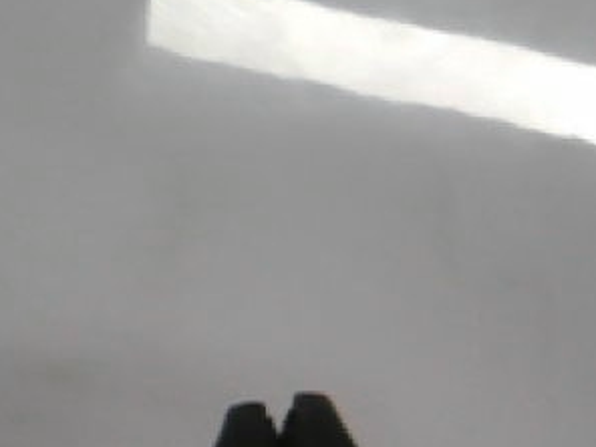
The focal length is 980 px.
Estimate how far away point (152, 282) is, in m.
0.20
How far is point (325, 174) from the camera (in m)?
0.21
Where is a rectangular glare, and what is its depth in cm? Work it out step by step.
Pixel: (413, 57)
Opposite edges: (409, 103), (425, 28)
Apparent span = sqrt((425 - 409)^2 + (103 - 28)^2) = 77 px
Actual span ≈ 1.8 cm
Depth = focal length * actual span / apparent span = 980 * 1.8 / 77 = 22.9 cm
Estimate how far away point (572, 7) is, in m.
0.22
